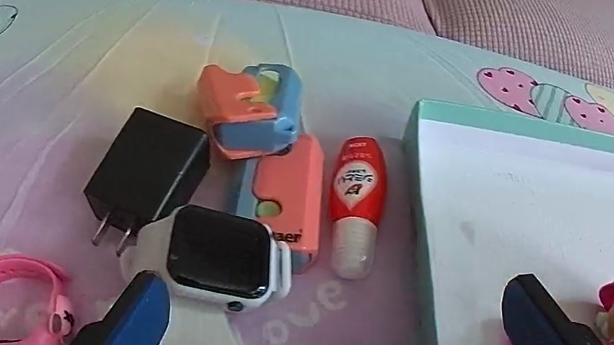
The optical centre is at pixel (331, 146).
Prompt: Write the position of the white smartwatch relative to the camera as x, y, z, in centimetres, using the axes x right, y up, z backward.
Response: (-3.8, -3.3, -13.9)

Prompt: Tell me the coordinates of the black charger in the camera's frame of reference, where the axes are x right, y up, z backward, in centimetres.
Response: (-7.7, 0.0, -17.8)

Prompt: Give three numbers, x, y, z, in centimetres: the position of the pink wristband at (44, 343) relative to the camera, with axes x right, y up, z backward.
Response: (-10.9, -6.9, -12.6)

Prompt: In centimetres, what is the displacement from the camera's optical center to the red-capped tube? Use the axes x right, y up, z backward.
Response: (1.3, -0.3, -20.9)

